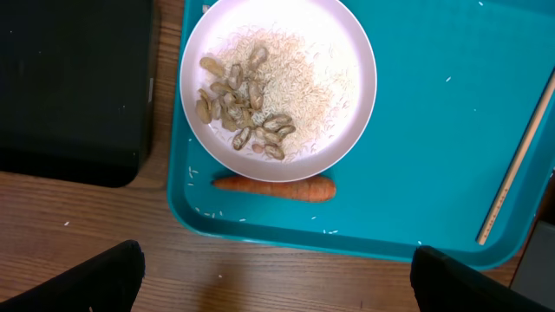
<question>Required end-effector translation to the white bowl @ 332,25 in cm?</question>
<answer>5.2 cm right, then 6.7 cm up, then 22.5 cm forward</answer>
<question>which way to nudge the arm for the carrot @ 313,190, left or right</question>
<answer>Right</answer>
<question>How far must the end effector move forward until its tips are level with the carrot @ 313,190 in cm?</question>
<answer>17.4 cm</answer>
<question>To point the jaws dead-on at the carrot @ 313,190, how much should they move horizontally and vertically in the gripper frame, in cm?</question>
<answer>3.6 cm right, then 8.6 cm down</answer>
